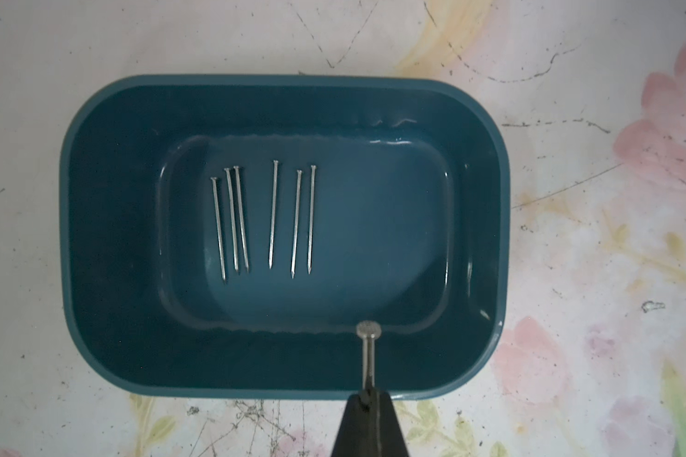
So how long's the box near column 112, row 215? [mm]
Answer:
244mm
